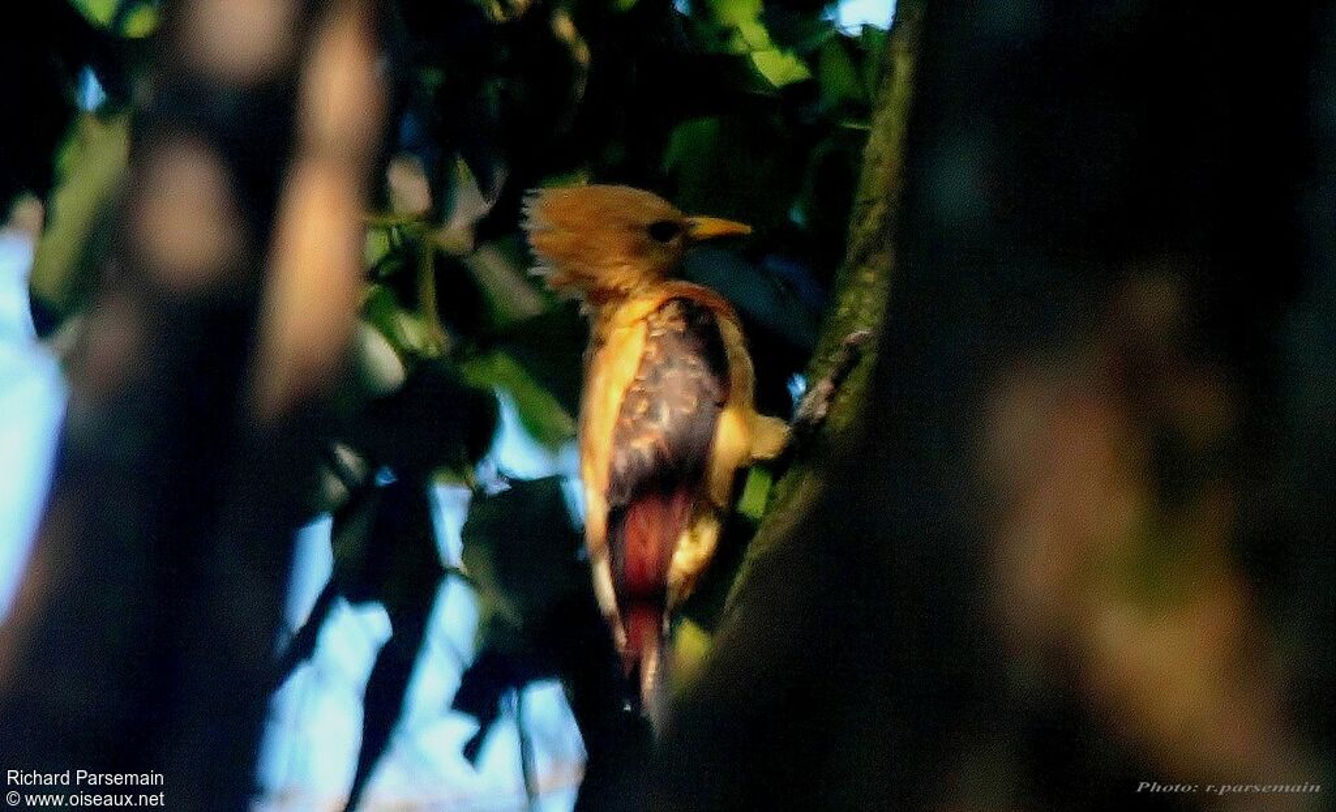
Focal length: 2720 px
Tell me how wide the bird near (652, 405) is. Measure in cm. Approximately 8.0 centimetres.
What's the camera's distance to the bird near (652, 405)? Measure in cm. Approximately 107.1 centimetres.
